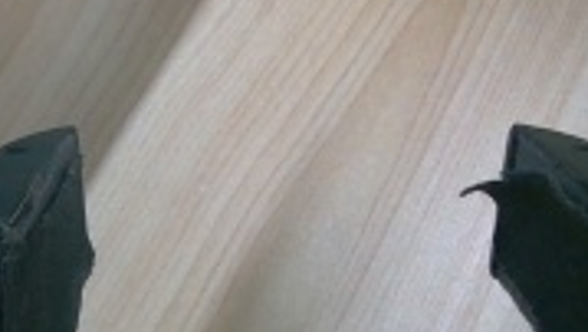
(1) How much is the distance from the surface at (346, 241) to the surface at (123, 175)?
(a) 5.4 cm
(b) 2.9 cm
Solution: (a)
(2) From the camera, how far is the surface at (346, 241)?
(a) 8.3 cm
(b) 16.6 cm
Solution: (b)
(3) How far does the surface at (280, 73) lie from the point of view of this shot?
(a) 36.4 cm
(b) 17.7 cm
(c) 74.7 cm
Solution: (b)
